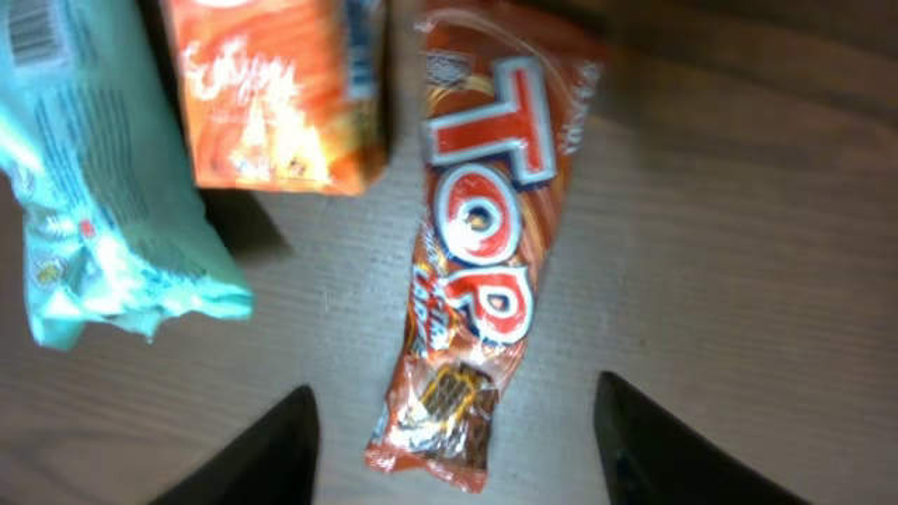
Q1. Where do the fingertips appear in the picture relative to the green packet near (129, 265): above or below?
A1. The fingertips appear below the green packet near (129, 265) in the picture.

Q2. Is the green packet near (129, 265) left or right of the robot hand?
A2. From what I can see, left.

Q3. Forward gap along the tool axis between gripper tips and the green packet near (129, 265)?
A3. The green packet near (129, 265): 2.0 inches.

